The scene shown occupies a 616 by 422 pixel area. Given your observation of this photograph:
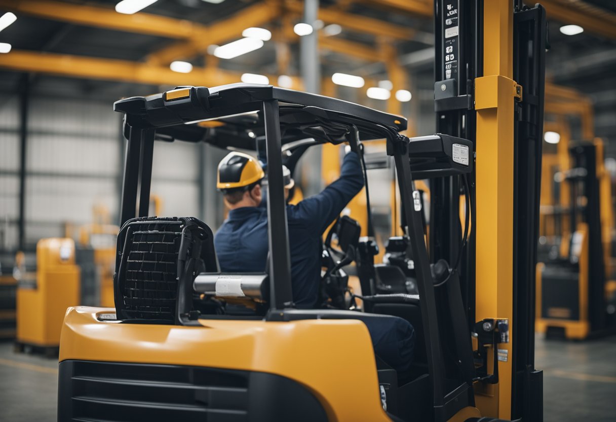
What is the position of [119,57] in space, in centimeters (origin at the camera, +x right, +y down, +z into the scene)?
(-523, -428, 1802)

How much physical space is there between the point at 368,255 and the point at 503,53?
1377 millimetres

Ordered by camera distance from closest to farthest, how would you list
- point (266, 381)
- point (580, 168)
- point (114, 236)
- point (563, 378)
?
point (266, 381), point (563, 378), point (580, 168), point (114, 236)

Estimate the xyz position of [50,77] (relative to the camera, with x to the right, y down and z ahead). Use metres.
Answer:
(-7.69, -3.99, 19.34)

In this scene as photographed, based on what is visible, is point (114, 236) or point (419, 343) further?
point (114, 236)

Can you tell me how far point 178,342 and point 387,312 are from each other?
1.42m

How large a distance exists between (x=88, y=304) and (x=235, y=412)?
7975 mm

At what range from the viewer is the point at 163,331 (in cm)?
261

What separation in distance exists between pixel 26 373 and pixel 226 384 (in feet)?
20.2

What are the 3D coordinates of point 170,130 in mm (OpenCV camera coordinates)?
(-773, -456, 3654)

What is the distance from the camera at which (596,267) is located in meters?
10.2

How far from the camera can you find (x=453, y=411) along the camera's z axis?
3074mm

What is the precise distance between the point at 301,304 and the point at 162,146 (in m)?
19.2

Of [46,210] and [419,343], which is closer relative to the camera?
[419,343]

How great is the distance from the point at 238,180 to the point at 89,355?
1091mm

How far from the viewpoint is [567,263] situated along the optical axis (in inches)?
405

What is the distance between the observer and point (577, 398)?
6.19 m

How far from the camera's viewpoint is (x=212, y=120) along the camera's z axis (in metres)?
3.81

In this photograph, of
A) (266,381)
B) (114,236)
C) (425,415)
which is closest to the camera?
(266,381)

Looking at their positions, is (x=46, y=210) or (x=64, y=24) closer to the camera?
(x=64, y=24)

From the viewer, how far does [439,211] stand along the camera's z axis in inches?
147

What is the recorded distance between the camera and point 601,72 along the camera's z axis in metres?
19.0

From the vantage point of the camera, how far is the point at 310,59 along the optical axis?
1015cm
